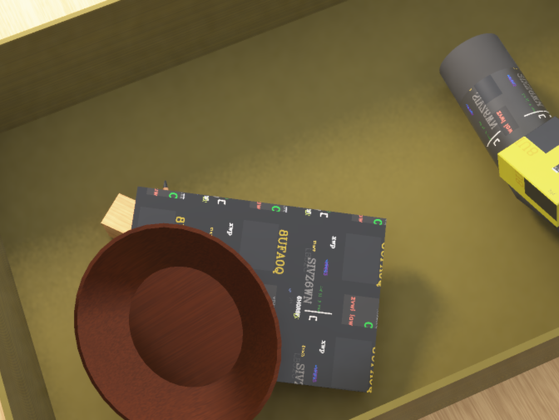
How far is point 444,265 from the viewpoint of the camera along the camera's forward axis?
691 millimetres

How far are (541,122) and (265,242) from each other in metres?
0.251

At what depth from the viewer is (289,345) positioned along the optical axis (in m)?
0.634

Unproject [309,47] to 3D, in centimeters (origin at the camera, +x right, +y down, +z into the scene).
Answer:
(2.9, -15.8, 78.8)

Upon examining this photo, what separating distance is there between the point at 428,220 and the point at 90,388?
32.2cm

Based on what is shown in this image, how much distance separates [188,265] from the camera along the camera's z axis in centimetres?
59.2

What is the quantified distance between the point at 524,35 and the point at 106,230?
43.8cm

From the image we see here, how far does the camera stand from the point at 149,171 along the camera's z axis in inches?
29.13

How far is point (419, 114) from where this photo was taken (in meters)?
0.752

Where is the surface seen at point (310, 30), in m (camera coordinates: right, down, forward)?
(0.031, -0.177, 0.796)

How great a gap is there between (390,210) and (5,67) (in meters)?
0.358

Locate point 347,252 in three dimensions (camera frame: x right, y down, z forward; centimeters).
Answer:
(5.5, 3.4, 65.3)

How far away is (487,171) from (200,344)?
0.307 meters

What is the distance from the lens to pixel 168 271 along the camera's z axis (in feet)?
1.964

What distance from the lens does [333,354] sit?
25.02 inches

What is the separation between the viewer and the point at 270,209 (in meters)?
0.656

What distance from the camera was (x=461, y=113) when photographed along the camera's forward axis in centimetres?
75.0

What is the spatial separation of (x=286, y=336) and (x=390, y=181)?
181 mm
